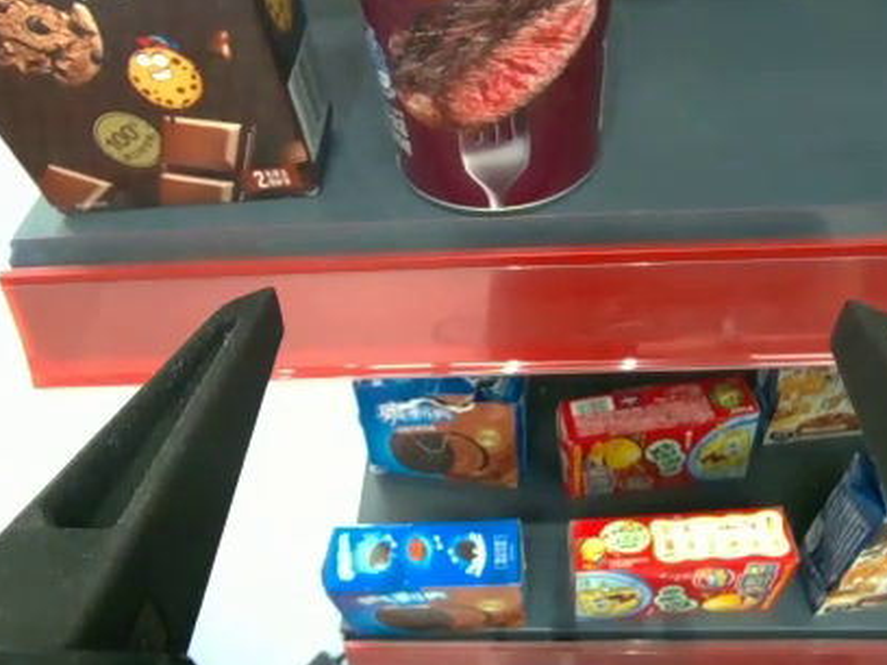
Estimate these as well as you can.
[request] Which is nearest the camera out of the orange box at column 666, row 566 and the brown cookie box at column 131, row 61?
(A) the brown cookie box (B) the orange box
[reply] (A) the brown cookie box
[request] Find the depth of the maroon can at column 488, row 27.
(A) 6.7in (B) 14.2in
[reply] (A) 6.7in
